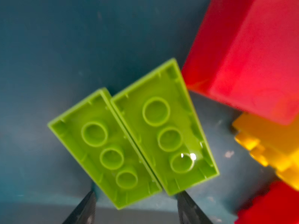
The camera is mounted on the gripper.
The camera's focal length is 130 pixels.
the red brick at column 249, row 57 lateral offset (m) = right by 0.035
